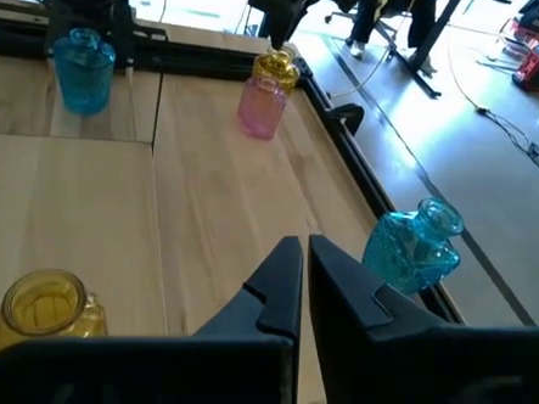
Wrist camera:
(1) A gripper starting at the camera moves straight at a fixed speed. Which of the yellow vase near column 49, row 307 or the pink vase near column 263, row 100 takes less time to reach? Answer in JSON.
Solution: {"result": "the yellow vase"}
(2) Tracing a straight line with your finger from the teal blue vase near column 411, row 256 toward the yellow vase near column 49, row 307, do you move right or left? Answer in JSON.
Solution: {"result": "left"}
(3) Seen from the camera, which direction should I sweep my arm to get from the yellow vase near column 49, row 307 over to the pink vase near column 263, row 100: left or right? Answer in JSON.
Solution: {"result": "right"}
(4) Which would a lidar pulse from the camera bounce back from sooner: the pink vase near column 263, row 100 or the teal blue vase near column 411, row 256? Answer in JSON.
Solution: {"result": "the teal blue vase"}
(5) If the yellow vase near column 49, row 307 were put where the teal blue vase near column 411, row 256 is and the teal blue vase near column 411, row 256 where the yellow vase near column 49, row 307 is, would the teal blue vase near column 411, row 256 be moving away from the camera? Answer in JSON.
Solution: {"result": "no"}
(6) As the camera sees it, on which side, left or right, is the teal blue vase near column 411, row 256 free to be touched without a sideways swipe also catching the pink vase near column 263, row 100? Answer in JSON.
Solution: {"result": "right"}
